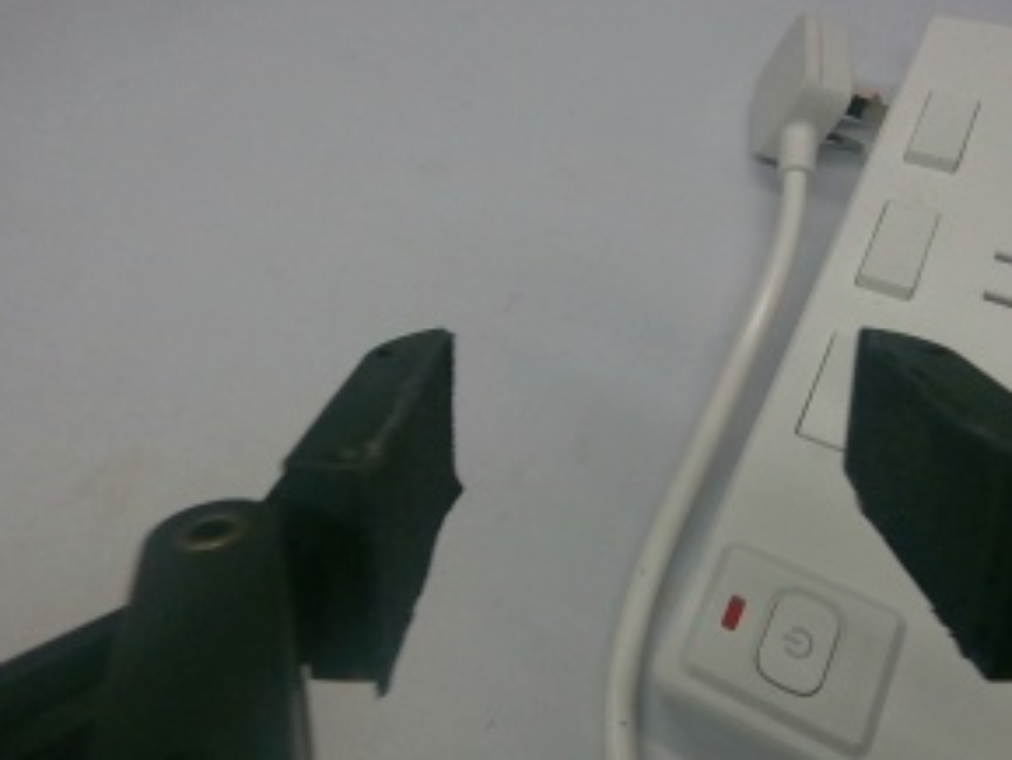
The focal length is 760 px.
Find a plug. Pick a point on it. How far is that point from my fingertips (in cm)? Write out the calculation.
Where the fingertips would meet: at (643, 383), depth ≈ 11.2 cm
Plug: at (803, 89), depth ≈ 21.7 cm
Ahead = object depth − fingertip depth = 21.7 − 11.2 = 10.5 cm
Right of the fingertips ≈ 5.4 cm
Down from the fingertips ≈ -7.8 cm
Distance = √(ahead² + right² + down²) = √(10.5² + 5.4² + (-7.8)²) = 14.2 cm
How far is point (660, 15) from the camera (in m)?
0.292
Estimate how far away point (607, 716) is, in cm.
16.9
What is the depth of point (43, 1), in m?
0.370
